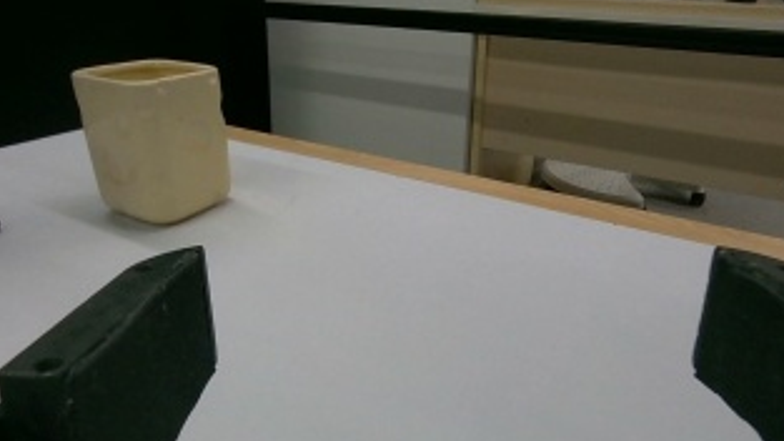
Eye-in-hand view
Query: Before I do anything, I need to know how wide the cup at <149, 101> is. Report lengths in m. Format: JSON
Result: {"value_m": 0.10}
